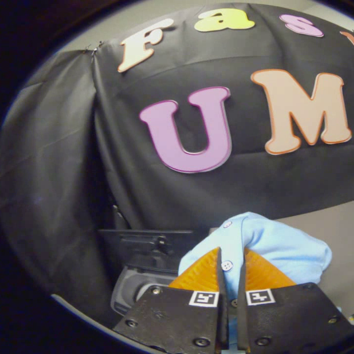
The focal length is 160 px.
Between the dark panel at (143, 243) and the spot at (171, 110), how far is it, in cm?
roughly 41.5 cm
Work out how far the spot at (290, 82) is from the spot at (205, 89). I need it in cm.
~23.6 cm
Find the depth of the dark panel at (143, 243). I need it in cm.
That's 38.2 cm.
